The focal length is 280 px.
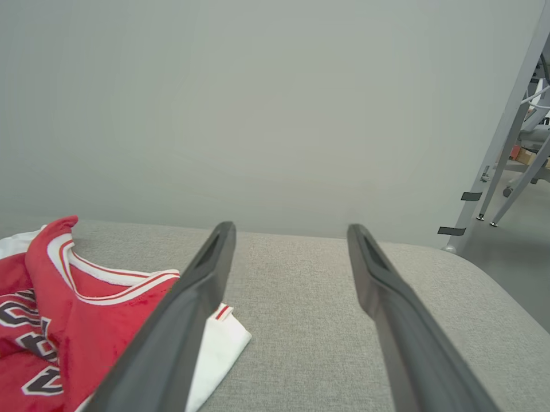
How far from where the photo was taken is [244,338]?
0.785 ft

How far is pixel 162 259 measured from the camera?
0.34 metres

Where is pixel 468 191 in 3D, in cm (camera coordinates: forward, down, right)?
(61.6, -3.3, 43.5)

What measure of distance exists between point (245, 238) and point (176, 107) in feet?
1.04

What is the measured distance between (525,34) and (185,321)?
27.84 inches

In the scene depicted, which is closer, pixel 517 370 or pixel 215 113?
pixel 517 370

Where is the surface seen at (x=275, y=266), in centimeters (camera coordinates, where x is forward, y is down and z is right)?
(35.4, 7.6, 0.1)

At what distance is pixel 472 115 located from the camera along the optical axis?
1.776 feet

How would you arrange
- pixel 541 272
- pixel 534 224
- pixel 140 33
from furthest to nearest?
pixel 534 224 → pixel 541 272 → pixel 140 33

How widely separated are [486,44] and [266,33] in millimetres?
398

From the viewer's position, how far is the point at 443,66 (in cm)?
50.4

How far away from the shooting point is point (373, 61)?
1.663ft

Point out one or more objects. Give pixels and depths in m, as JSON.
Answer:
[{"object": "pale wall", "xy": [230, 103], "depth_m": 0.550}, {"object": "garment", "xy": [47, 308], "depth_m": 0.208}]

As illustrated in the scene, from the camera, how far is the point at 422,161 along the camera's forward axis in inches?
23.20

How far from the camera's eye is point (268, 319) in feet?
0.89

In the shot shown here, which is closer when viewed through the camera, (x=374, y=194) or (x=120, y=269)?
(x=120, y=269)

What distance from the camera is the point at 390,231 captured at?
672 mm

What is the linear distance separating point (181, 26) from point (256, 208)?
1.261 feet
